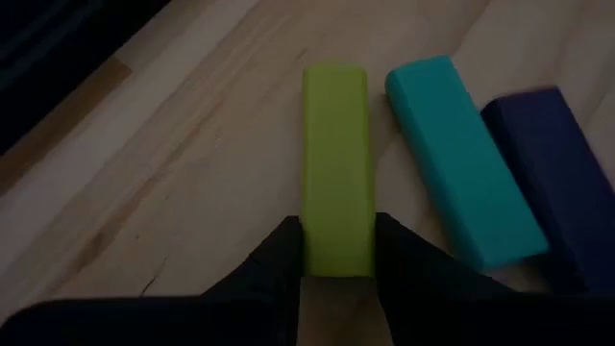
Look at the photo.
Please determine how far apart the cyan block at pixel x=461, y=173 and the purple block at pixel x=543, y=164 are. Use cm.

~2.5 centimeters

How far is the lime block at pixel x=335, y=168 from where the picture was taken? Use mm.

~99 millimeters

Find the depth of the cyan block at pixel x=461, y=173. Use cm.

~9.4 centimeters

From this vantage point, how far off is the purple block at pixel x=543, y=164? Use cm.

~9.3 centimeters

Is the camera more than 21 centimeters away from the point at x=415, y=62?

no

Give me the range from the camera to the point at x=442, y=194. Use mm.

~94 millimeters

